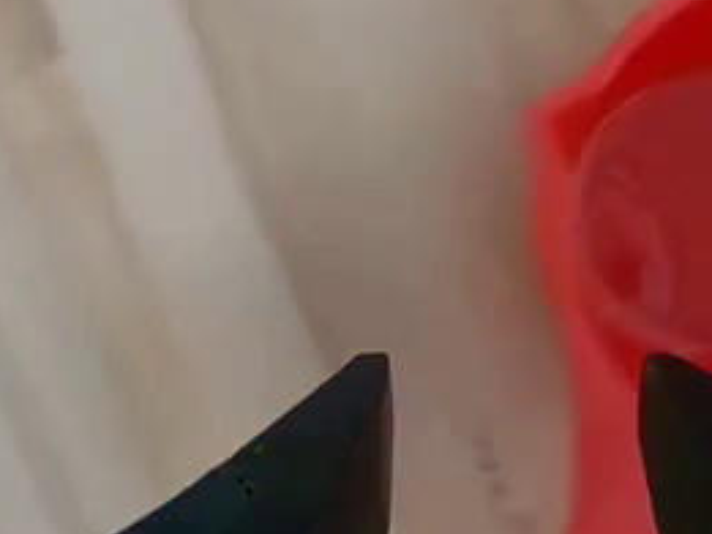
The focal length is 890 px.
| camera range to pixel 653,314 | 168 millimeters |
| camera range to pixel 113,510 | 175 millimeters |
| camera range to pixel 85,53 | 169 millimeters |
